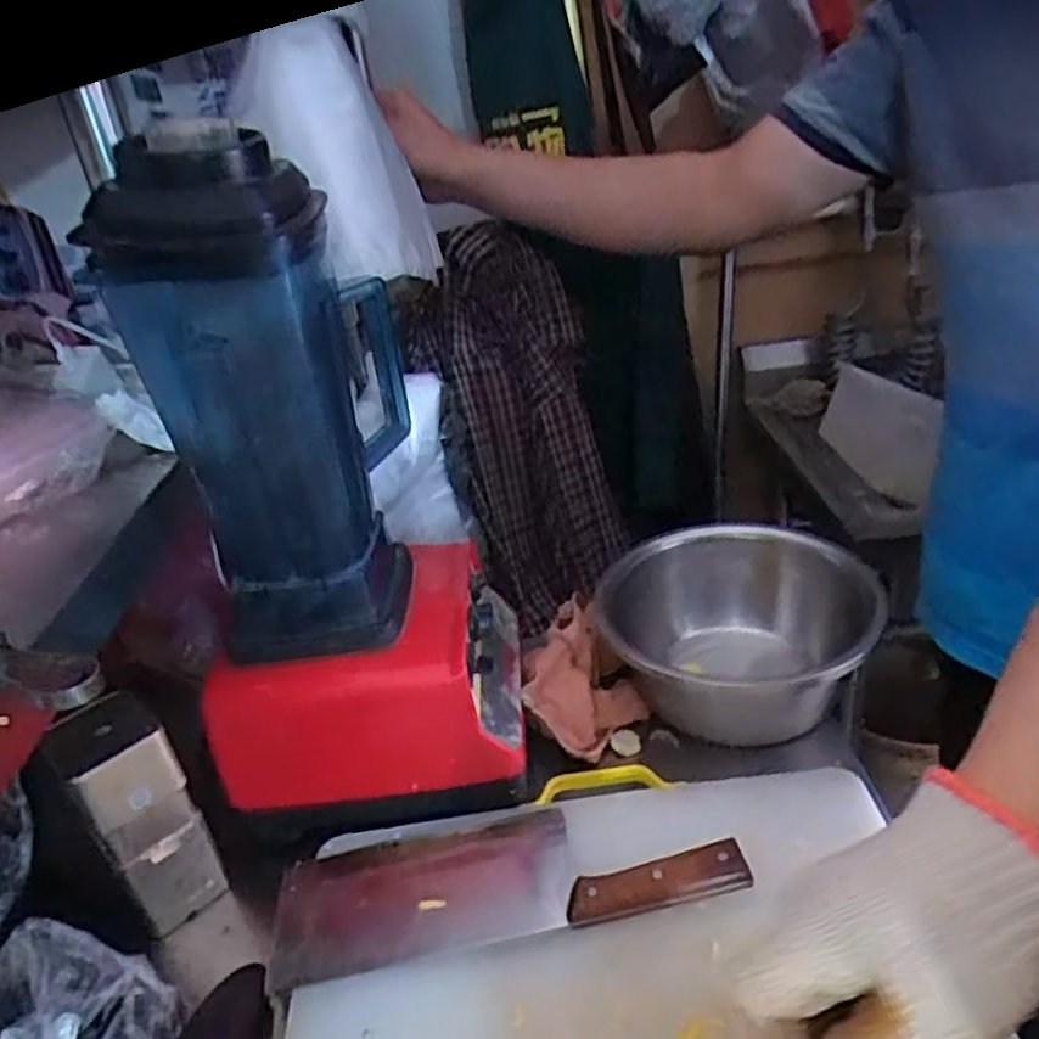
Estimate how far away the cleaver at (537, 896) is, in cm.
55.6
